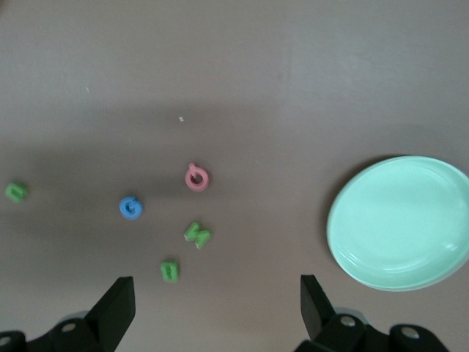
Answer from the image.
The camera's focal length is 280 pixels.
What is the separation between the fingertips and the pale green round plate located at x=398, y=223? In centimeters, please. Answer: about 34.2 centimeters
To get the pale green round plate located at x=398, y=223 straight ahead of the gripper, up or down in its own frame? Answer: down
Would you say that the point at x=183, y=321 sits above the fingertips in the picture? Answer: no
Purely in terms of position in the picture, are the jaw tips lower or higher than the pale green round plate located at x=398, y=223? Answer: lower
